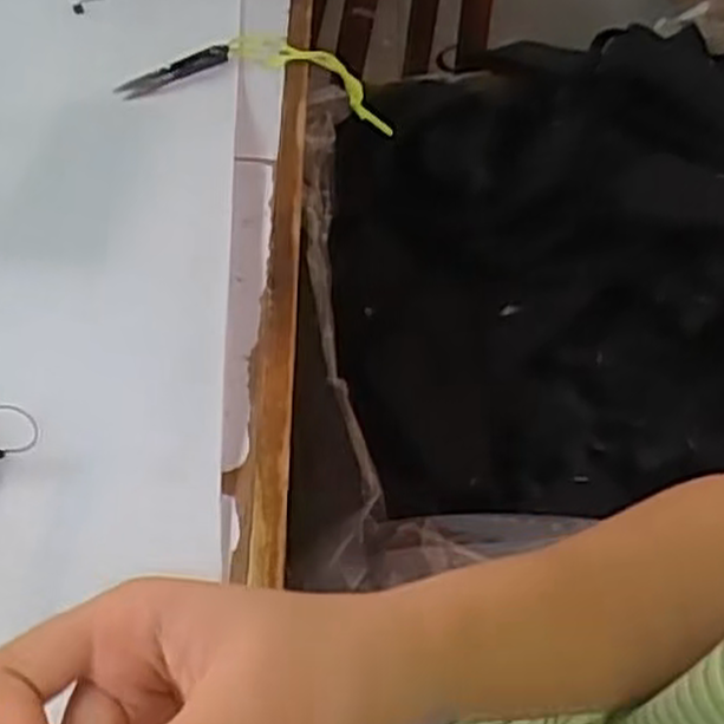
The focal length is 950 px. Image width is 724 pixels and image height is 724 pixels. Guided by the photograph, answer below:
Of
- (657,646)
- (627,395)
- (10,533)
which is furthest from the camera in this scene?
(627,395)

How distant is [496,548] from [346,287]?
337 mm

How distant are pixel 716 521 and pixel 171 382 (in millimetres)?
289

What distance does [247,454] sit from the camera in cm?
51.0

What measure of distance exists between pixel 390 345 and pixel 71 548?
0.52 m

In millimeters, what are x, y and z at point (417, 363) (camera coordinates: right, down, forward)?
(48, 2, 928)

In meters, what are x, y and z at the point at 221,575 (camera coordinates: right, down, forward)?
(-0.071, 0.106, 0.462)

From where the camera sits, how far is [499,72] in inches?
41.70

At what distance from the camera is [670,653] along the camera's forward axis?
33.6 cm

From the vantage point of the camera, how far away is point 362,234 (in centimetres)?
94.3

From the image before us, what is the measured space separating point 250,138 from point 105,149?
0.10m

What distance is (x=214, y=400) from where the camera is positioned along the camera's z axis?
536mm

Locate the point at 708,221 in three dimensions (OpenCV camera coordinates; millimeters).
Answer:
(304, -126, 927)

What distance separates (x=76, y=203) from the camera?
2.000 feet

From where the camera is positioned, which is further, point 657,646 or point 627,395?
point 627,395

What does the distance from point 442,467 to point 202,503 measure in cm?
42.3

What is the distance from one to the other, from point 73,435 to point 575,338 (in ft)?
1.91

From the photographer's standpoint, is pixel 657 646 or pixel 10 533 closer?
pixel 657 646

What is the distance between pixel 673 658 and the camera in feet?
1.10

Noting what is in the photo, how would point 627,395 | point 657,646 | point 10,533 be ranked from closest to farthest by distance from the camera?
point 657,646 < point 10,533 < point 627,395

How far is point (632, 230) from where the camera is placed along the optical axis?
95.3 cm

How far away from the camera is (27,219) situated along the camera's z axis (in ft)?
1.94
